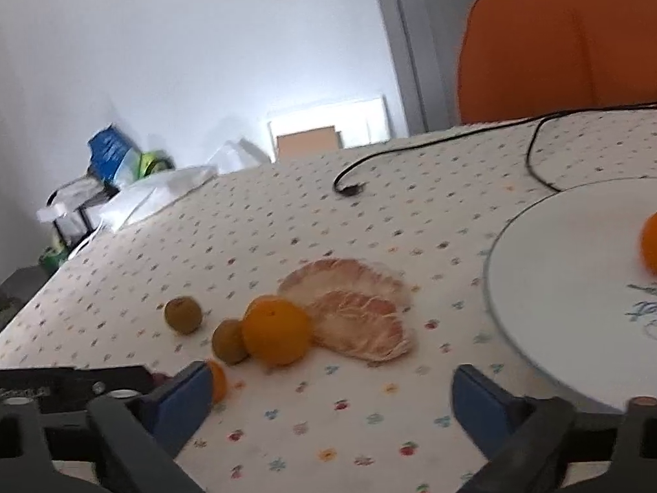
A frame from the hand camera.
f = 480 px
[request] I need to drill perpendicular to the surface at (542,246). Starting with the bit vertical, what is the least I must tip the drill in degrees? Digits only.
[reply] 39
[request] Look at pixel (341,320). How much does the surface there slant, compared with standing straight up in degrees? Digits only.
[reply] 62
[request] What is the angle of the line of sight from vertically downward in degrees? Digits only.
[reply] 62
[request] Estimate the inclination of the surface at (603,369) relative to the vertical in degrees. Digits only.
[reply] 77
